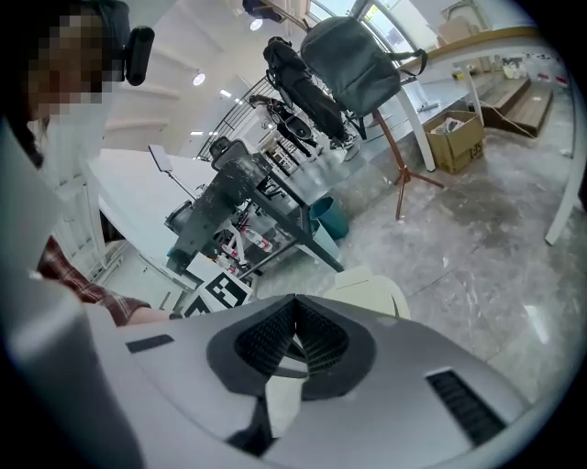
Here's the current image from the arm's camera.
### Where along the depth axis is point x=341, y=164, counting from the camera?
approx. 125.3 cm

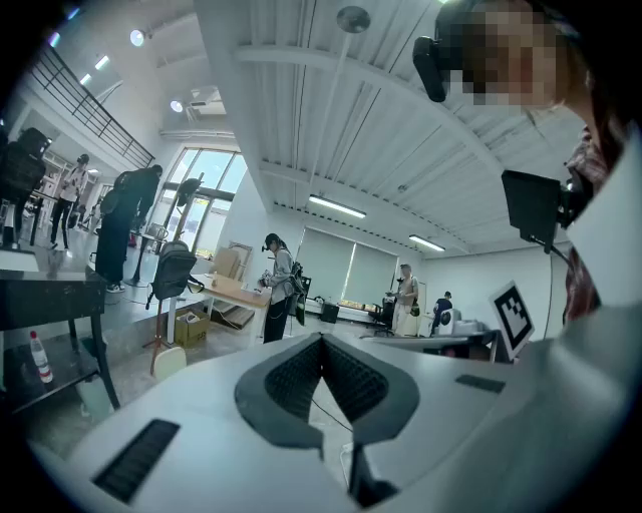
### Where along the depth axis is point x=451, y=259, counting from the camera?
approx. 375.9 cm

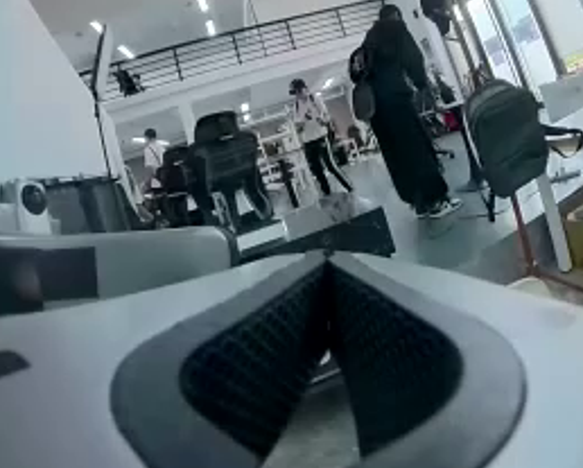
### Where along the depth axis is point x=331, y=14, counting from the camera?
approx. 637.3 cm

